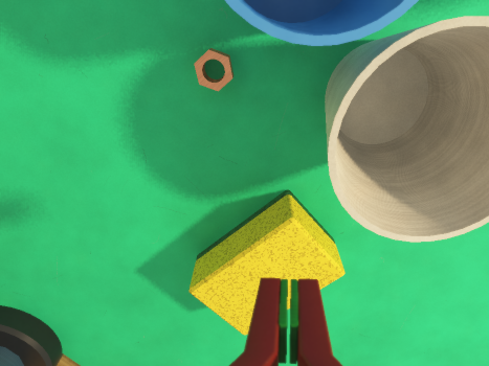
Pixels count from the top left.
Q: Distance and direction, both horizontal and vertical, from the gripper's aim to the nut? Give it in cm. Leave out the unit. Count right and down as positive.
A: (-5.0, -5.3)
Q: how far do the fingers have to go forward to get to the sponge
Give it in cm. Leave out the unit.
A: 9.0
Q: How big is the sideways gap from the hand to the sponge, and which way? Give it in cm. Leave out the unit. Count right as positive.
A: -1.3
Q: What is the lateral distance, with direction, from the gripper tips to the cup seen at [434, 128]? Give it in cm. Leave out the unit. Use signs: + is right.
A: +8.1
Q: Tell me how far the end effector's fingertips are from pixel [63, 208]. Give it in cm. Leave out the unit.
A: 19.8
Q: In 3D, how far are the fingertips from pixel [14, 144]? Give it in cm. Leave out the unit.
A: 20.8
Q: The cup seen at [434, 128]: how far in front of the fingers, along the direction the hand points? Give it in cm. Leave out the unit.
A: 11.6
